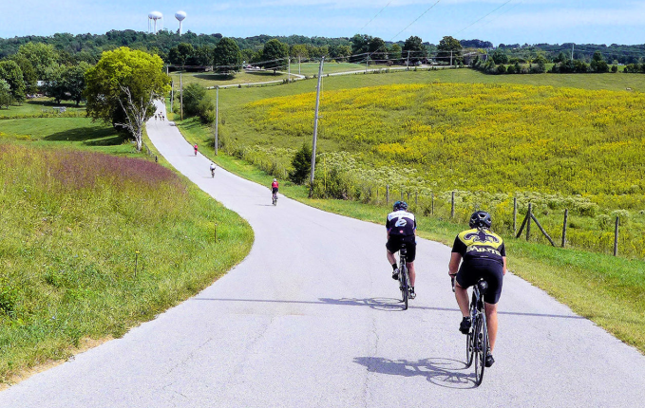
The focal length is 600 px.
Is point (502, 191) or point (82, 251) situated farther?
point (502, 191)

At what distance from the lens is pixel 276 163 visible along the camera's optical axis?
54229 mm

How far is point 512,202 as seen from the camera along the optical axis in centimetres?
3657

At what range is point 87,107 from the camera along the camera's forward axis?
71037mm

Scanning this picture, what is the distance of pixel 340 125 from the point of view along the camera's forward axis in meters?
71.7

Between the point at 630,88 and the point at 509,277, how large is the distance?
77510 millimetres

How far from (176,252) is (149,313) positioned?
5031 millimetres

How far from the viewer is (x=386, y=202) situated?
3614 cm

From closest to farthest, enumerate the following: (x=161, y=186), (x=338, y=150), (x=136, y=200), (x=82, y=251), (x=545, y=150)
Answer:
(x=82, y=251) < (x=136, y=200) < (x=161, y=186) < (x=545, y=150) < (x=338, y=150)

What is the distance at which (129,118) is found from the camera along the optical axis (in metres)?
63.0

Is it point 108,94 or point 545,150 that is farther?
point 108,94

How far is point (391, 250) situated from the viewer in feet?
36.6

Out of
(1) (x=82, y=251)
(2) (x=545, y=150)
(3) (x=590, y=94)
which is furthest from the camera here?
(3) (x=590, y=94)

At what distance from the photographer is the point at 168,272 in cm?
1181

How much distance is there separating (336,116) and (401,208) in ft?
219

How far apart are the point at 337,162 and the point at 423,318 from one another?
148 ft

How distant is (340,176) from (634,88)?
5886cm

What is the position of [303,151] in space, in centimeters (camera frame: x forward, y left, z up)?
(4459, 141, 385)

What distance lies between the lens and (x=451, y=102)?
76159 mm

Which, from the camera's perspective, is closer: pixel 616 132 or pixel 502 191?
pixel 502 191

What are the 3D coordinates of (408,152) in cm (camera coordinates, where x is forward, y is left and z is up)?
(5628, -794, 474)

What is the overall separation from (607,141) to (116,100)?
160 ft

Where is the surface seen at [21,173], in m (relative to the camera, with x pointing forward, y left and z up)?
(12.54, 6.33, 0.65)
